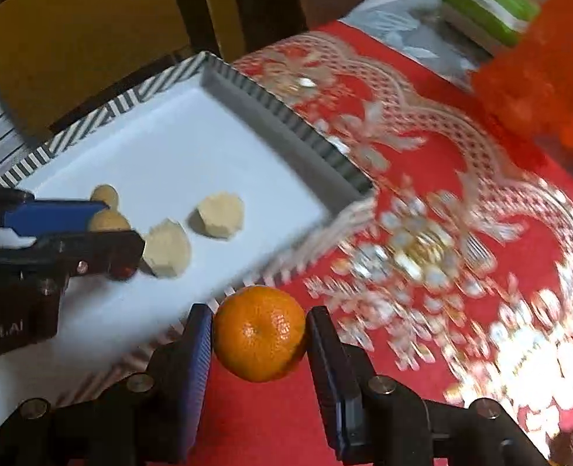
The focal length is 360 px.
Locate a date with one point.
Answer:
[566, 448]

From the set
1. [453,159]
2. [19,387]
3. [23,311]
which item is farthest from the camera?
[453,159]

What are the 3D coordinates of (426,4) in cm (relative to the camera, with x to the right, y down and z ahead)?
(21.4, -33.0, 42.1)

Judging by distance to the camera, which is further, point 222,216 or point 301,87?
point 301,87

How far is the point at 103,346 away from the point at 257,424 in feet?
0.370

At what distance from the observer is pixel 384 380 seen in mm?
83

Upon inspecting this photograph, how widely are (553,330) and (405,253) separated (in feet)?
0.404

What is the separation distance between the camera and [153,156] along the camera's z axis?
0.953ft

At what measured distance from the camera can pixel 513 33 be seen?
0.290 metres

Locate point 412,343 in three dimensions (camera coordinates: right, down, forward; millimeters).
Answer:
(75, 65, 198)

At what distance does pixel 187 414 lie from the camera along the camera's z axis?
0.073 metres

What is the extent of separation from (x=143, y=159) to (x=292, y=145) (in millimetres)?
130

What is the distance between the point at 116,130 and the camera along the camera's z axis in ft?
1.013

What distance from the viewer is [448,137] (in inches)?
10.87

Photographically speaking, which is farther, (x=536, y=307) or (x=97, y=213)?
(x=536, y=307)

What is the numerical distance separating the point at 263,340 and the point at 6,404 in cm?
23.0

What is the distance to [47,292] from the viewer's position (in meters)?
0.090

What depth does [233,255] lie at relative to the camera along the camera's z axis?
23.6cm
